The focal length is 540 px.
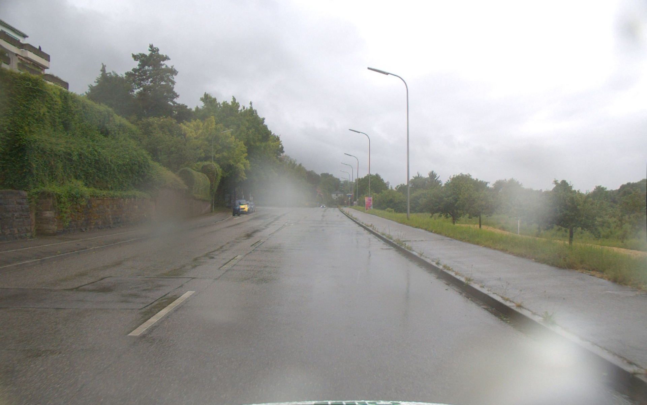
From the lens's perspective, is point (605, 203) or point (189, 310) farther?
point (605, 203)

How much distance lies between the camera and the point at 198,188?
149 feet

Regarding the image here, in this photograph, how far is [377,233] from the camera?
24496mm

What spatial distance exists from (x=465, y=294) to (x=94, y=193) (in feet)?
60.9

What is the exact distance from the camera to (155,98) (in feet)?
233

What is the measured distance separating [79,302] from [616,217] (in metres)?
32.0

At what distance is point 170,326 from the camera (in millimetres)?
6454

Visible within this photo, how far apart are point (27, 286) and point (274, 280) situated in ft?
13.9

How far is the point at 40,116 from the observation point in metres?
20.8

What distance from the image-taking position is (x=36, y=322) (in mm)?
6701

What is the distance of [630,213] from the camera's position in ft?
103

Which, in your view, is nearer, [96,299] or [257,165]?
[96,299]

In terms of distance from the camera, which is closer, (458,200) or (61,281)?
(61,281)

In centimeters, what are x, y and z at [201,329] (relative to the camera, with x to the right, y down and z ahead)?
(-150, 145, 638)

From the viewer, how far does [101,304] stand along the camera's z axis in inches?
302

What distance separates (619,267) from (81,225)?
19178 mm

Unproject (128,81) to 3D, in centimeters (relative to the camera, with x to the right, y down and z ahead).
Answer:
(-2761, -1549, 7508)

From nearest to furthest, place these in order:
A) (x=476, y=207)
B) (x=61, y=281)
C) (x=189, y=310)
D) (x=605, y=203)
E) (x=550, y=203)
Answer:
(x=189, y=310) < (x=61, y=281) < (x=605, y=203) < (x=550, y=203) < (x=476, y=207)

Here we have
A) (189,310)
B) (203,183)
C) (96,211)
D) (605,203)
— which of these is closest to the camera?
(189,310)

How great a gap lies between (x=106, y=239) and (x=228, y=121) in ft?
185

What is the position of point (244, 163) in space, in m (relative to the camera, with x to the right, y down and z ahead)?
(-10.22, -4.10, 65.72)

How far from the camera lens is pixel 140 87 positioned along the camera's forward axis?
70.4m

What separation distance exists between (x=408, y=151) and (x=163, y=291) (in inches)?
996
